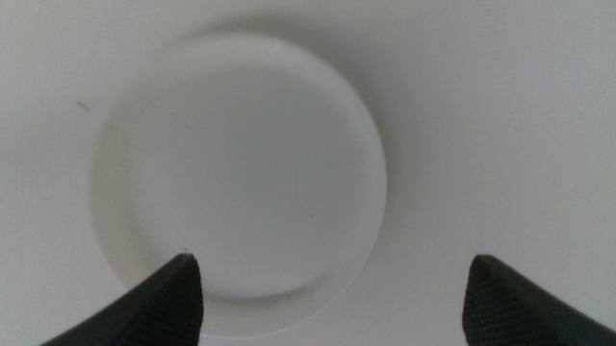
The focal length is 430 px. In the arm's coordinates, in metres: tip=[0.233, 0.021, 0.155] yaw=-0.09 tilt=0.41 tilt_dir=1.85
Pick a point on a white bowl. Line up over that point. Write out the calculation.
White bowl: at (241, 173)
Where the gripper would land: (357, 231)
Error right in the picture ≈ -0.074 m
Error up in the picture ≈ 0.034 m
Picture right, in the arm's axes = (cos(yaw), sin(yaw)) = (cos(-0.09), sin(-0.09)) = (0.996, -0.090)
Picture up, in the arm's axes = (-sin(yaw), cos(yaw)) = (0.090, 0.996)
Move = error right · picture right + error up · picture up = -0.074 · (0.996, -0.090) + 0.034 · (0.090, 0.996) = (-0.071, 0.041) m
Goal = tip + move = (0.233, 0.021) + (-0.071, 0.041) = (0.162, 0.062) m
Distance to move = √((-0.071)² + 0.041²) = 0.082 m
Lined up before moving (within 0.02 m)? 0.082 ≥ 0.02, so no
